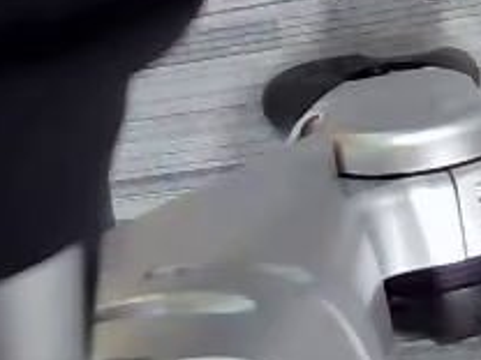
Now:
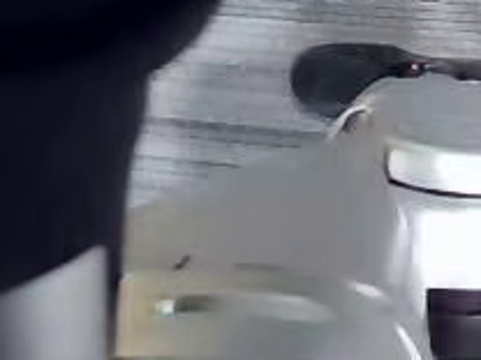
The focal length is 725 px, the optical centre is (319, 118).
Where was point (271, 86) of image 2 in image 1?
[250, 120]
